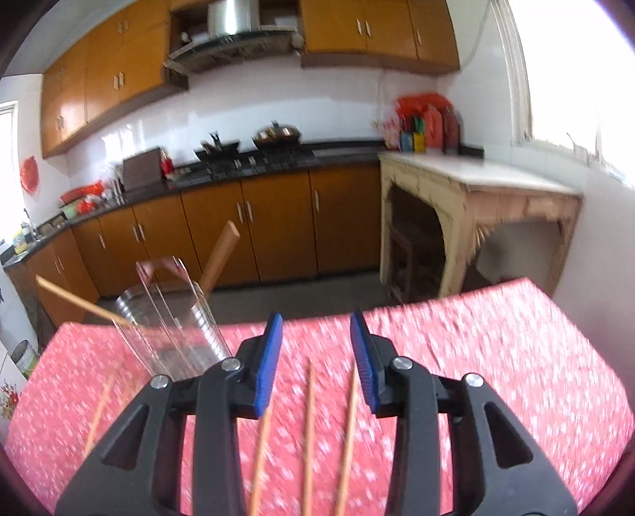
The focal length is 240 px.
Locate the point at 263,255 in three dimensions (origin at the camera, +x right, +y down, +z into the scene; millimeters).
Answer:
(-313, -21, 1415)

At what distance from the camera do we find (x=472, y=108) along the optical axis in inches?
45.81

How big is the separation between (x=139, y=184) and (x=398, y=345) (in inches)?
80.82

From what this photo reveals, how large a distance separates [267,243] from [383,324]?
1.094 metres

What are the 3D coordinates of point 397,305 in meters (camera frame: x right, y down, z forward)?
(0.443, 0.254, 1.273)

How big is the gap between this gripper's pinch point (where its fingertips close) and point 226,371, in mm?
65

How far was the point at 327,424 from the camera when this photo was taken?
23.4cm

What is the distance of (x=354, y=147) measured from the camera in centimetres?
165.8

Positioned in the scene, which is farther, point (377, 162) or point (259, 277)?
point (259, 277)

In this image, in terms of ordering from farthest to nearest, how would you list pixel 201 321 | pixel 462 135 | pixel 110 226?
pixel 462 135
pixel 110 226
pixel 201 321

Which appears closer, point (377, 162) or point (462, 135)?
point (377, 162)

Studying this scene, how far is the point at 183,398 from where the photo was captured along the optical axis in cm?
6.3

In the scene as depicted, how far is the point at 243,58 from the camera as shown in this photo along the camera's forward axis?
1173 mm

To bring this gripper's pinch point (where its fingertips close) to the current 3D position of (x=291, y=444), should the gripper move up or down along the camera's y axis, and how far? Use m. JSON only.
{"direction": "down", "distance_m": 0.169}

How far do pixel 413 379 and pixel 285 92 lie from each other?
1845mm

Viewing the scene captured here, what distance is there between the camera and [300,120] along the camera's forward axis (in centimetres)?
154.1

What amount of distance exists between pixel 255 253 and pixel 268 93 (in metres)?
1.144

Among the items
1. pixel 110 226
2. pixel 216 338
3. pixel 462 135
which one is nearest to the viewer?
pixel 216 338

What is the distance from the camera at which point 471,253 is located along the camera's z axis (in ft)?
2.019

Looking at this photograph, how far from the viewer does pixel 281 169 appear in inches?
46.80

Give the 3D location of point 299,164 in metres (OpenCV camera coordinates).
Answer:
(-0.092, -0.509, 1.241)

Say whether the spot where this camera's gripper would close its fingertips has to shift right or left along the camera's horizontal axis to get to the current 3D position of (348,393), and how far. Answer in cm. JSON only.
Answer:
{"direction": "right", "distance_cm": 3.8}

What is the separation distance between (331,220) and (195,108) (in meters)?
1.328

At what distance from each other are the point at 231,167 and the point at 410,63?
1412 mm

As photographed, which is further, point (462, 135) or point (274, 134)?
point (462, 135)

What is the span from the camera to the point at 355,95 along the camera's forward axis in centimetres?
147.7

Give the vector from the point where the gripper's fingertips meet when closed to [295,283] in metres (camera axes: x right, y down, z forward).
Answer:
(-0.132, 0.121, 1.409)
